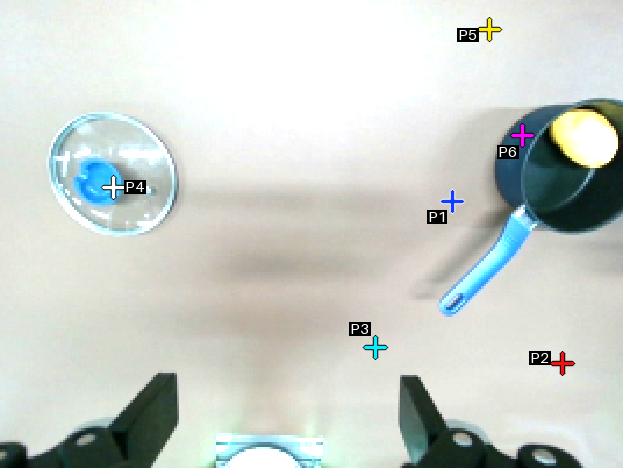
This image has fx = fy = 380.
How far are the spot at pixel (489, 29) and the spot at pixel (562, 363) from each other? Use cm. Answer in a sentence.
My estimate is 56.3 cm.

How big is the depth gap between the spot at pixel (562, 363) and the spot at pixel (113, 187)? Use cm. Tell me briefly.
About 17.6 cm.

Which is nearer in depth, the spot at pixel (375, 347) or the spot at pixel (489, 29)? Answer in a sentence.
The closer one is the spot at pixel (489, 29).

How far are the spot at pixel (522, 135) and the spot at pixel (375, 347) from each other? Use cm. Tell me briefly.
Roughly 38.8 cm.

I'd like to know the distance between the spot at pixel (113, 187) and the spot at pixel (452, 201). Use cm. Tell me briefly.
About 47.0 cm apart.

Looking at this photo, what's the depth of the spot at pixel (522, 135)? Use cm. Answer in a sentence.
It's roughly 49.2 cm from the lens.

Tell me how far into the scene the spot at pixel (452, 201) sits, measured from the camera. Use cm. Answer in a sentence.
The depth is 55.9 cm.

